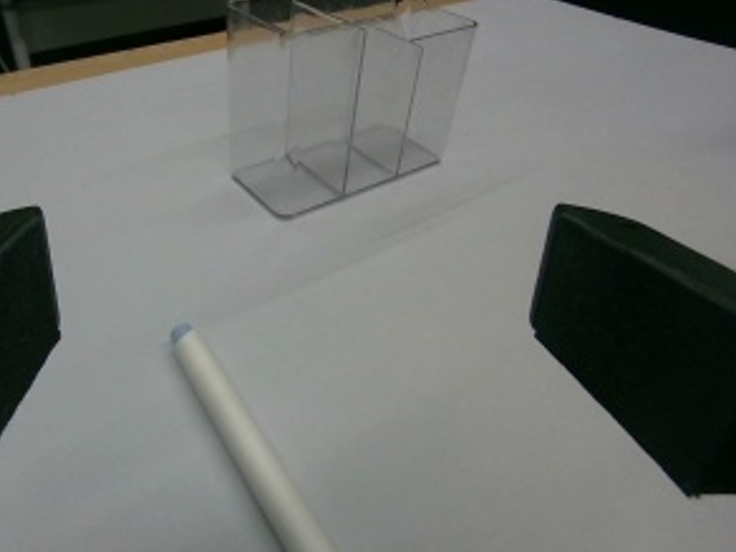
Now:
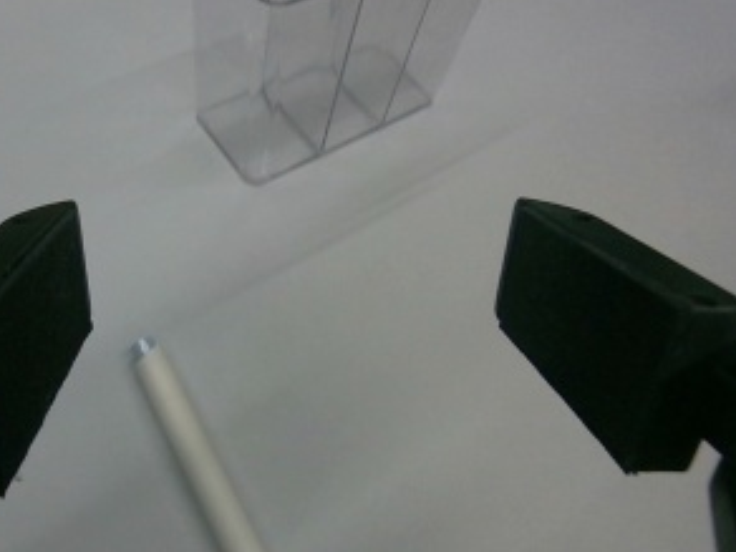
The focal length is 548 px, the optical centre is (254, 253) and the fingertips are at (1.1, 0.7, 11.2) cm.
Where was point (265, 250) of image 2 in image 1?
[296, 268]
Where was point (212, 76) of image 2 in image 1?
[245, 149]
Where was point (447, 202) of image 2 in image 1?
[464, 232]
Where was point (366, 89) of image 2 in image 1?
[380, 154]
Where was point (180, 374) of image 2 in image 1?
[216, 356]
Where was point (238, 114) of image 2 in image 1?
[267, 173]
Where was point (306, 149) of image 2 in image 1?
[329, 194]
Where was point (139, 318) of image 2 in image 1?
[177, 320]
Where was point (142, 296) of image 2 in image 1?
[180, 300]
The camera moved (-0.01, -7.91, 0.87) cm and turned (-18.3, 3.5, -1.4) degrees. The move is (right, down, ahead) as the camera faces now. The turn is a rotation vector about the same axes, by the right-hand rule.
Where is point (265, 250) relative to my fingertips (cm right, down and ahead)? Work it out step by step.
Same point in image 1: (296, 268)
Lens distortion: small
With the camera's turn undone = (296, 268) rotated by (18.3, -3.5, 1.4) degrees = (265, 89)
Parallax in y = 89 − 250 = -161 px
Pixels from centre = 89 − 253 = -164 px
Depth = (focal length × move down − pixels from centre × move ahead) / parallax = (548 × (-7.91) − (-164) × 0.87) / (-161) = (-4334.68 − (-142.68)) / (-161) = -4192 / (-161) = 26.0 cm
Right of the camera = (x − centre x) × depth / focal length = (265 − 254) × 26.0 / 548 = 0.5 cm
Down from the camera = (y − centre y) × depth / focal length = (250 − 253) × 26.0 / 548 = -0.1 cm
Offset = (right, down, depth) − fingertips = (0.5, -0.1, 26.0) − (1.1, 0.7, 11.2) = (-0.6, -0.8, 14.8) cm
Would the fingertips close on that exact spot? no
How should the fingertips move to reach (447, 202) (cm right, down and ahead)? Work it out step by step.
Same point in image 1: (464, 232)
Lens distortion: small
With the camera's turn undone = (464, 232) rotated by (18.3, -3.5, 1.4) degrees = (441, 56)
Parallax in y = 56 − 202 = -146 px
Pixels from centre = 56 − 253 = -197 px
Depth = (focal length × move down − pixels from centre × move ahead) / parallax = (548 × (-7.91) − (-197) × 0.87) / (-146) = (-4334.68 − (-171.39)) / (-146) = -4163.29 / (-146) = 28.5 cm
Right of the camera = (x − centre x) × depth / focal length = (447 − 254) × 28.5 / 548 = 10.0 cm
Down from the camera = (y − centre y) × depth / focal length = (202 − 253) × 28.5 / 548 = -2.7 cm
Offset = (right, down, depth) − fingertips = (10.0, -2.7, 28.5) − (1.1, 0.7, 11.2) = (8.9, -3.4, 17.3) cm
Would the fingertips close on that exact spot? no
